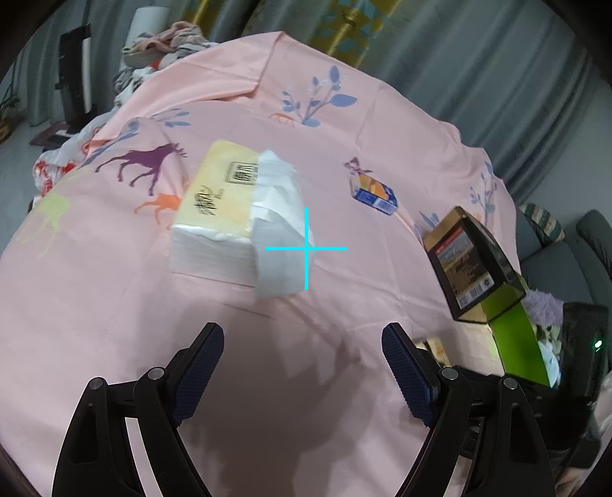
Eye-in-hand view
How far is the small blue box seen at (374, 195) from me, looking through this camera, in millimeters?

Approx. 332 millimeters

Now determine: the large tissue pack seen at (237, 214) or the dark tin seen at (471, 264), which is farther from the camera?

The dark tin

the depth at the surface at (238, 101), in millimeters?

Approx. 417 millimeters

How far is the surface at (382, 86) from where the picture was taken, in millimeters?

Approx. 460 millimeters

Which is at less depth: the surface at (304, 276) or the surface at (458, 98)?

The surface at (304, 276)

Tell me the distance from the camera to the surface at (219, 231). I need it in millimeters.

Approx. 130 millimeters

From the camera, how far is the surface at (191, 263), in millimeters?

Approx. 146 millimeters

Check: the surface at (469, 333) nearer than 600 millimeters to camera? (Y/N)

Y

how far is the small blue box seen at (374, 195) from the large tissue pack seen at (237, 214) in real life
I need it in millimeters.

Approx. 252 millimeters

